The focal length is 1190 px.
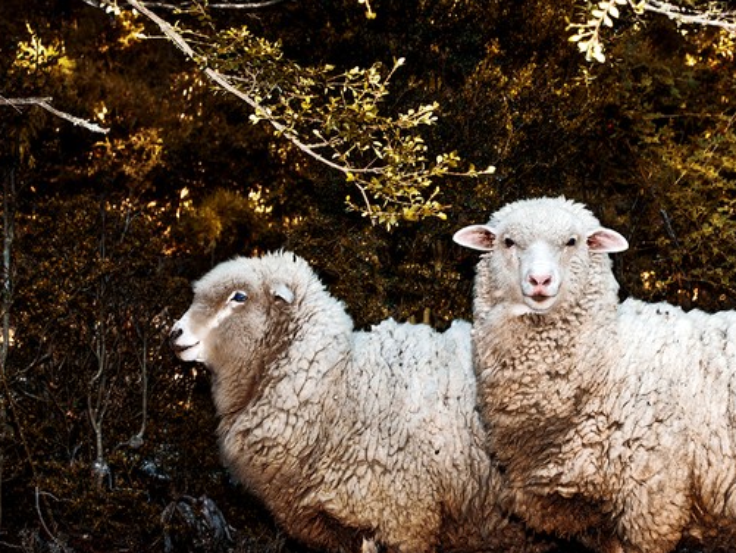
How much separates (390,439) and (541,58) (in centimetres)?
393

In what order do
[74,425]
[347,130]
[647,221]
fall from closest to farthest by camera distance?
[347,130] → [74,425] → [647,221]

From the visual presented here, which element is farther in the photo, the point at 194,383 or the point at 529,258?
the point at 194,383

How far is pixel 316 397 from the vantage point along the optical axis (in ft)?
19.1

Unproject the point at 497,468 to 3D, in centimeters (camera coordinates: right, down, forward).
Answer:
(64, 95, 580)

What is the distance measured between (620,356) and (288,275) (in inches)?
68.2

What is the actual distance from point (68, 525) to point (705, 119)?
5760 millimetres

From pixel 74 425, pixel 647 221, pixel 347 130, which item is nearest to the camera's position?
pixel 347 130

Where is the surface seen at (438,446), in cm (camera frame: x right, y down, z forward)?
(35, 83, 578)

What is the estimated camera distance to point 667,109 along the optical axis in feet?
32.2

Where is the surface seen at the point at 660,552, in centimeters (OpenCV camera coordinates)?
(130, 123, 519)

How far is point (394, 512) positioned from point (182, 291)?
2423 millimetres

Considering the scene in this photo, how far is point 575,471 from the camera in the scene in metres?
5.23

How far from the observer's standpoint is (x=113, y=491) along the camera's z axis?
6701mm

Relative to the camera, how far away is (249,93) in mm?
5259

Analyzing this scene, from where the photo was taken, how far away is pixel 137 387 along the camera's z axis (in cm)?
734

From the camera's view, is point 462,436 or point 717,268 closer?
point 462,436

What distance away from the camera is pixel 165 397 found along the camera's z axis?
747 cm

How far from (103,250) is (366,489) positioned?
2379 millimetres

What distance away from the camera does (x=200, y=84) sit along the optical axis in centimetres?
1063

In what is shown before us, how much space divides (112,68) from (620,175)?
464 centimetres

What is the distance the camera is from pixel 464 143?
7.42 meters

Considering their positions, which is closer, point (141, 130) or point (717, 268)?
point (717, 268)
